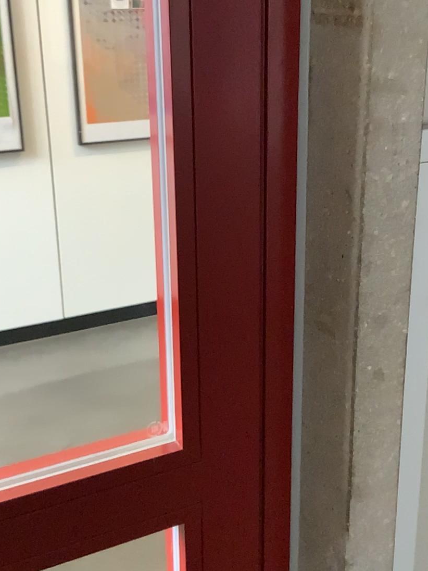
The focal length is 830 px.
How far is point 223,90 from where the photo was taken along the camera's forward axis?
0.76 metres

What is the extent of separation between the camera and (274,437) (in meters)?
0.90

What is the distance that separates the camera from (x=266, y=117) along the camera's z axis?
31.2 inches

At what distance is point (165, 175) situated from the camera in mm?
769

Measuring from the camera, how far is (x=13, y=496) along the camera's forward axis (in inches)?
32.8

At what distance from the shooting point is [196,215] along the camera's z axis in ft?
2.62

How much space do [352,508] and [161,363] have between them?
0.91 feet

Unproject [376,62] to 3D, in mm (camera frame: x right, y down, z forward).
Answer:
(154, -211, 776)

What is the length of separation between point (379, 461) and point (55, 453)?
354 mm

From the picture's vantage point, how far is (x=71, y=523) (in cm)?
87

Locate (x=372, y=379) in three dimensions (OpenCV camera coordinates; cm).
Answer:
(17, 10, 89)

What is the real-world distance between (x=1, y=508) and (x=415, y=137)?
542 millimetres

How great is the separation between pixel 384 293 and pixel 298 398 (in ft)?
0.49

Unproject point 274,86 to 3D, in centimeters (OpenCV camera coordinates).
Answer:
(6, -19, 79)

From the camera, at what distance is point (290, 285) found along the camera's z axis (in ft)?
2.84

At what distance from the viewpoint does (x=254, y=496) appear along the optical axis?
0.93 meters
